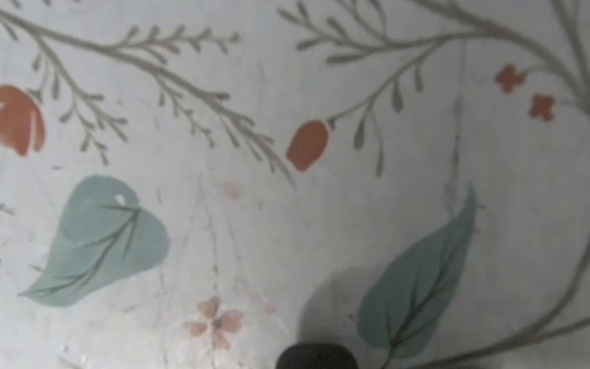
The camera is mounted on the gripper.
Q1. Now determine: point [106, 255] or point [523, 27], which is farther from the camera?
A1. It's point [106, 255].

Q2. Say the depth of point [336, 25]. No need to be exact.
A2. The camera is 8 centimetres from point [336, 25].

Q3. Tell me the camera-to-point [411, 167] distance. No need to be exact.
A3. About 8 centimetres.

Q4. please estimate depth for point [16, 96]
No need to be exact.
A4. Looks like 9 centimetres.

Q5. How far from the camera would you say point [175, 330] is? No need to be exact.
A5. 10 centimetres, roughly.

